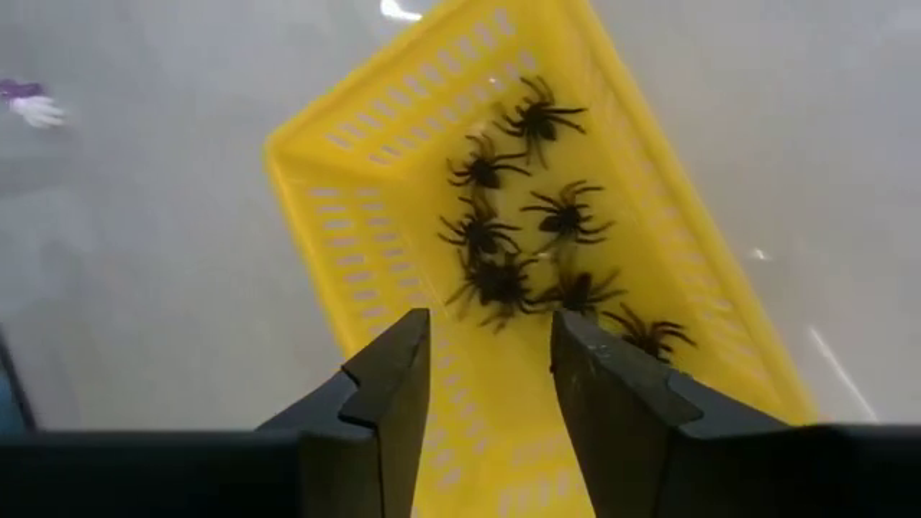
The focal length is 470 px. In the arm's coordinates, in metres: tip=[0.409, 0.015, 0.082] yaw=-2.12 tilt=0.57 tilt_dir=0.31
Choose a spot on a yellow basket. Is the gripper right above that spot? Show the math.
Yellow basket: pixel (360, 151)
Where the gripper would land: (572, 305)
Gap right in the picture ≈ -0.075 m
Gap up in the picture ≈ 0.058 m
Picture right, in the arm's axes = (cos(yaw), sin(yaw)) = (cos(-2.12), sin(-2.12)) = (-0.522, -0.853)
Picture up, in the arm's axes = (-sin(yaw), cos(yaw)) = (0.853, -0.522)
Move = gap right * picture right + gap up * picture up = -0.075 * (-0.522, -0.853) + 0.058 * (0.853, -0.522) = (0.089, 0.034) m
Target = tip + move = (0.409, 0.015) + (0.089, 0.034) = (0.498, 0.049) m
Distance to move = sqrt(0.089^2 + 0.034^2) = 0.095 m
Lined up (within 0.02 m)? 0.095 >= 0.02, so no
